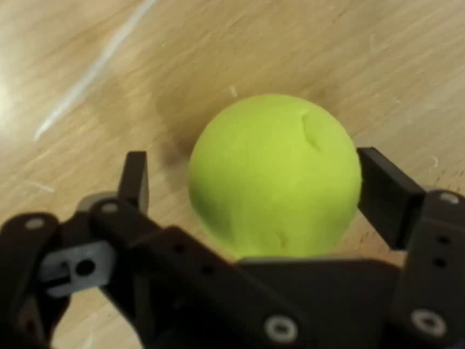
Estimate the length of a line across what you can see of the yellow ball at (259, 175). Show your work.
Real span ≈ 5.9 cm
Endpoints: (187, 176), (362, 175)
Span in the image = sqrt((362 - 187)^2 + (176 - 175)^2) = 175 px
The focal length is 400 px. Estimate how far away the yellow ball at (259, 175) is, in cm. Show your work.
Depth = focal length * real span / span in the image = 400 * 5.9 / 175 = 13.5 cm
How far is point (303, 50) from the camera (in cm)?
14.9
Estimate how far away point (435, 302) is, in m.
0.071
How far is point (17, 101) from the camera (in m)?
0.156
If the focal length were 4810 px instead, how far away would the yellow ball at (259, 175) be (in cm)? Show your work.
Depth = focal length * real span / span in the image = 4810 * 5.9 / 175 = 162.2 cm
